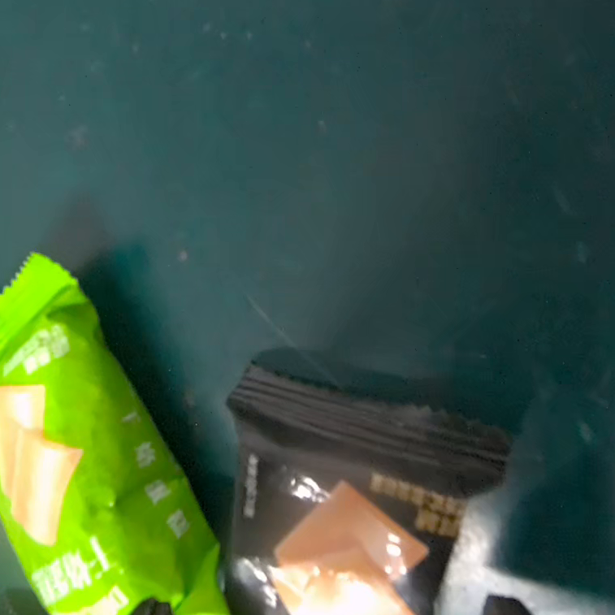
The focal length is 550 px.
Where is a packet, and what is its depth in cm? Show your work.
Pixel: (111, 536)
Edge pixels: (3, 524), (165, 445)
Size in the image = √((165 - 3)² + (524 - 445)²) = 180 px
Physical size ≈ 3.5 cm
Distance from the camera = focal length × physical size / size in the image = 550 × 3.5 / 180 = 10.7 cm
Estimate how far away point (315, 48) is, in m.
0.099
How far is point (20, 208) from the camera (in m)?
0.129
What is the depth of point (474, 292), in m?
0.098
